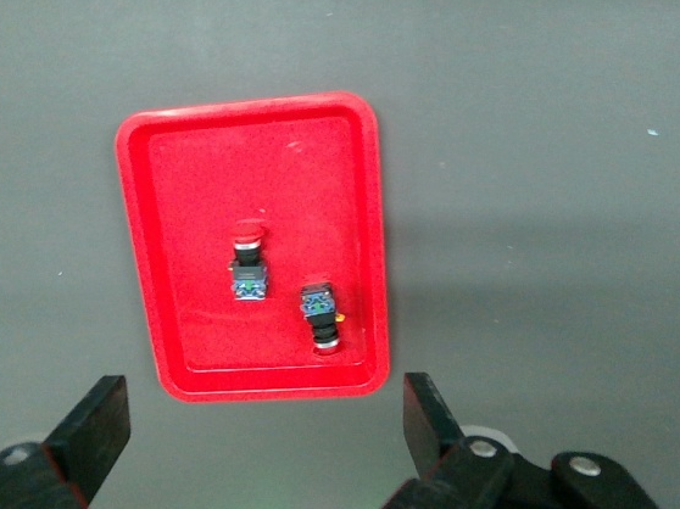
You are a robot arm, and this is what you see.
The red tray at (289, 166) — how far ahead of the fingertips along the approach axis? I need it in mm. Answer: 348
Could you work out how far sideways the hand must move to line up with the red tray? I need it in mm. Answer: right 1
What's the end-effector-frame vertical offset between the gripper's line and the red tray? I need it in mm. Answer: up 96
